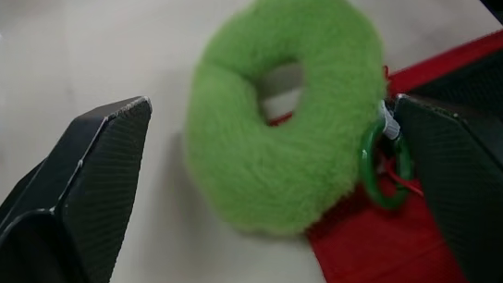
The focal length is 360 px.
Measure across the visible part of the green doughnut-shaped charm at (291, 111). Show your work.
Actual size ≈ 5.4 cm
Opposite edges: (193, 80), (363, 135)
Size in pixels = √((363 - 193)² + (135 - 80)²) = 179 px
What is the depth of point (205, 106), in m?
0.109
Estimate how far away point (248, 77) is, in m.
0.116
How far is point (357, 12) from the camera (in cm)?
11.0
